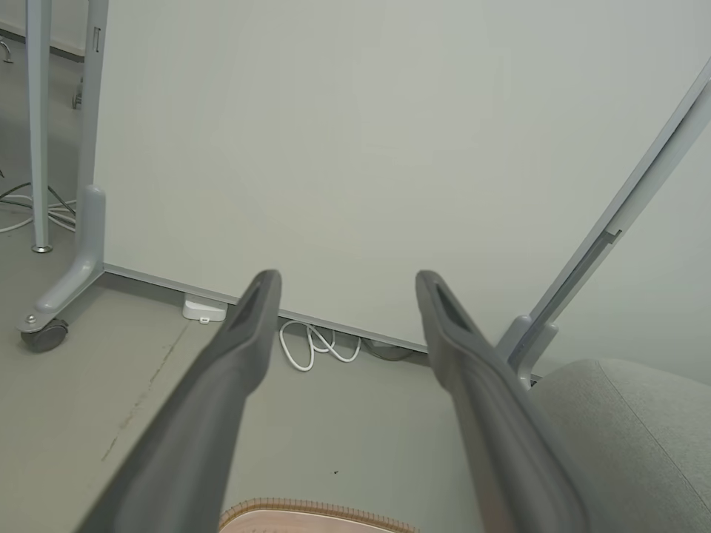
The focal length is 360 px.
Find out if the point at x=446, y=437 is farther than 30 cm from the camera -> yes
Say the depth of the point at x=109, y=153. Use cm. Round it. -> 64 cm
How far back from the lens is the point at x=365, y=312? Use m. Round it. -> 0.84 m
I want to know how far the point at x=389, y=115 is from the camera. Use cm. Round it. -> 63 cm
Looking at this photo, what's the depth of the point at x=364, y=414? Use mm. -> 763 mm
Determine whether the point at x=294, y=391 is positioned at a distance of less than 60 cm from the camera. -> no
